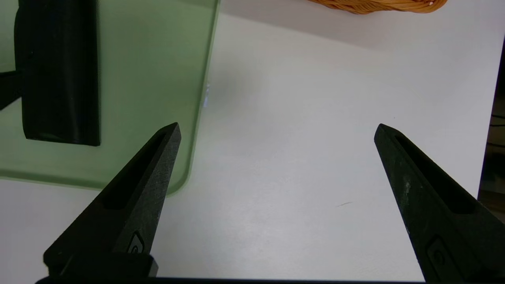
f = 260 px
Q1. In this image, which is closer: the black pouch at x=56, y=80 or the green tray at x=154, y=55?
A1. black pouch

